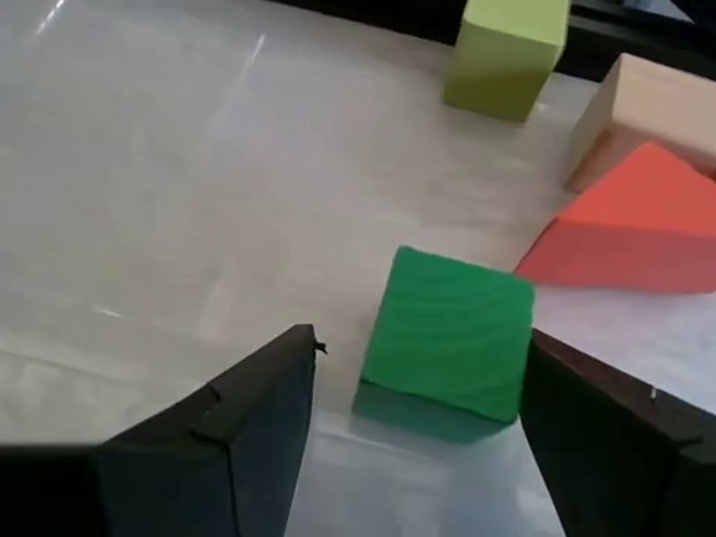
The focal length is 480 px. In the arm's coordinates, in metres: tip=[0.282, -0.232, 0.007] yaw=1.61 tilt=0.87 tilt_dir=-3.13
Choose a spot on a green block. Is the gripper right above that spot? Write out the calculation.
Green block: pixel (448, 342)
Where the gripper would land: (415, 348)
Error right in the image ~ 0.005 m
Error up in the image ~ -0.004 m
Image right, in the arm's axes = (cos(yaw), sin(yaw)) = (cos(1.61), sin(1.61)) = (-0.039, 0.999)
Image up, in the arm's axes = (-sin(yaw), cos(yaw)) = (-0.999, -0.039)
Move = error right * image right + error up * image up = 0.005 * (-0.039, 0.999) + (-0.004) * (-0.999, -0.039) = (0.004, 0.005) m
Goal = tip + move = (0.282, -0.232) + (0.004, 0.005) = (0.286, -0.227) m
Distance to move = sqrt(0.004**2 + 0.005**2) = 0.006 m
Lined up (within 0.02 m)? 0.006 < 0.02, so yes
